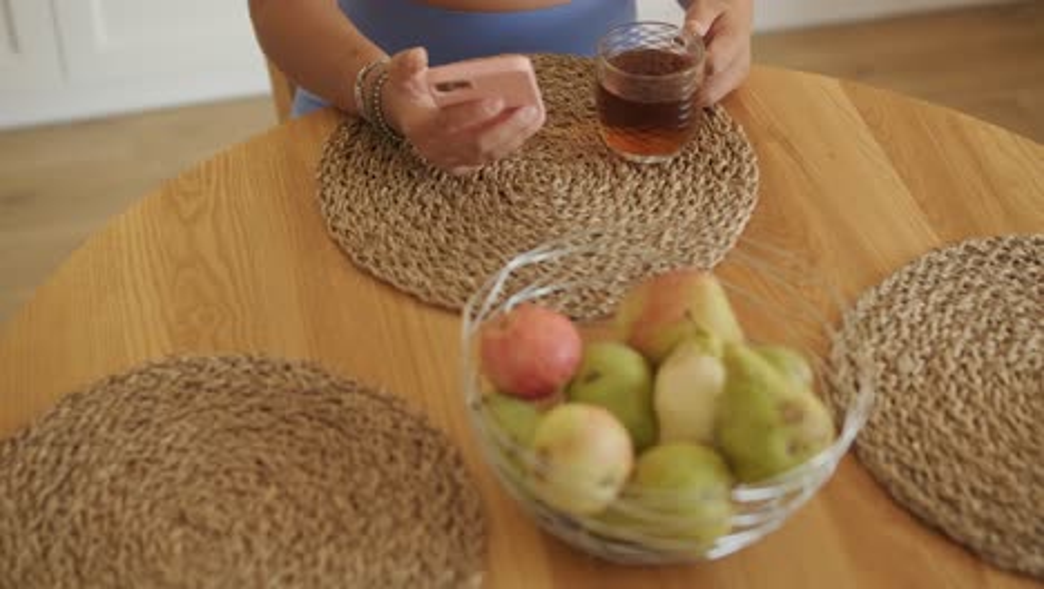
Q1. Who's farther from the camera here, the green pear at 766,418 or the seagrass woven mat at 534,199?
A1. the seagrass woven mat

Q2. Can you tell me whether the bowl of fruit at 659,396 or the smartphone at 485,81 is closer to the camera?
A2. The bowl of fruit is nearer.

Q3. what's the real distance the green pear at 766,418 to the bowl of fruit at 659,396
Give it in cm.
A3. The distance is about 7 centimetres.

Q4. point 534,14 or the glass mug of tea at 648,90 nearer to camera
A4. The glass mug of tea at 648,90, by the look of it.

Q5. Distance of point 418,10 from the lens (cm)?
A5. About 188 centimetres from the camera.

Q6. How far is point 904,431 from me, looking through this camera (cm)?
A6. Depth: 139 centimetres.

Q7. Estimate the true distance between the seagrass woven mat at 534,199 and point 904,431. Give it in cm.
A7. Straight line: 38 centimetres.

